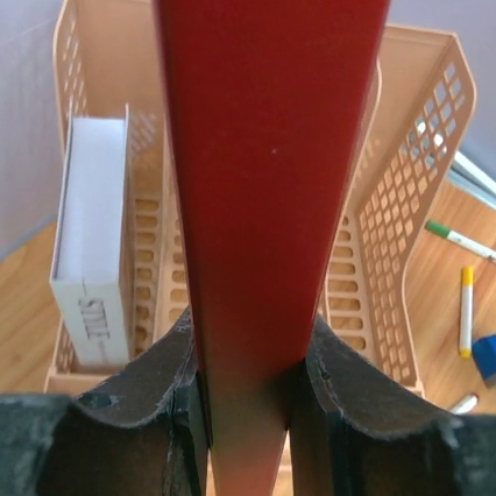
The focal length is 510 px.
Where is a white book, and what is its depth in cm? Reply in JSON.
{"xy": [93, 246], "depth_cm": 32.3}
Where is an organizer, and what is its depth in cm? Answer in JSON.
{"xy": [106, 64], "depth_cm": 45.3}
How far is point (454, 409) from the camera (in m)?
0.54
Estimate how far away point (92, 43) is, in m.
0.43
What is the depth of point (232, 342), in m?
0.09
